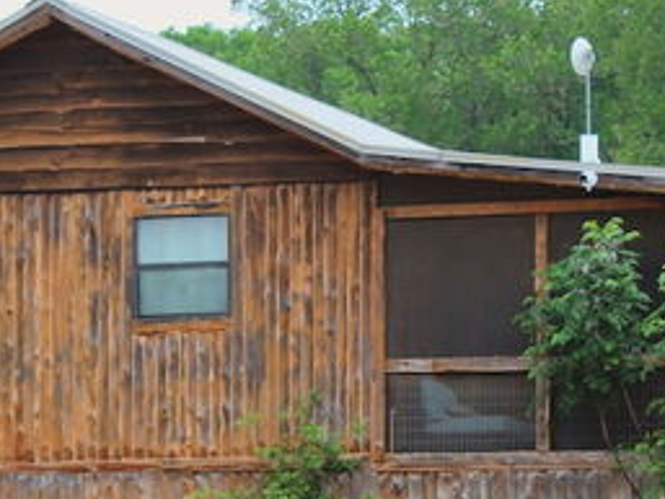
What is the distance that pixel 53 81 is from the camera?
24.0 meters

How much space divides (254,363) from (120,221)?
190 centimetres

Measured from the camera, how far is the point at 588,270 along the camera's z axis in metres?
21.4

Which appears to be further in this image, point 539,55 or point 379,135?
point 539,55

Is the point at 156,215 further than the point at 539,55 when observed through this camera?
No

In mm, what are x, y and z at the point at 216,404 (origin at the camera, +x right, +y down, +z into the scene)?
(-1083, 1445, 23275)

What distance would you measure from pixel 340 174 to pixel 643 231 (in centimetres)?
289

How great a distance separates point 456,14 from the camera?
57656mm

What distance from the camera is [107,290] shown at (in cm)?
2368

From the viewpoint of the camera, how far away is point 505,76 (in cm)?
5476

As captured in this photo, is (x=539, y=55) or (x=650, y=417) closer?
(x=650, y=417)

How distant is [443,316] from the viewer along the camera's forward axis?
22.7m

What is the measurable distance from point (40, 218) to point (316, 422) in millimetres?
3425

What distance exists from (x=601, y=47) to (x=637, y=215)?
30.0 m

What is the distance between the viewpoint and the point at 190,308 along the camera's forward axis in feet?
77.2

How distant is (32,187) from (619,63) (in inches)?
837

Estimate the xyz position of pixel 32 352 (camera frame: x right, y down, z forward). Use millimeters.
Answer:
(-2846, 982, 23779)

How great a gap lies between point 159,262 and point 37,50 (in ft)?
7.97

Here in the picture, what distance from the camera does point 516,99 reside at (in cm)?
5506

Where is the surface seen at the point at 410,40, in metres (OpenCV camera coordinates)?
(1.80, -4.85, 57.98)

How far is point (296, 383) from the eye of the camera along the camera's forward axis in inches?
908
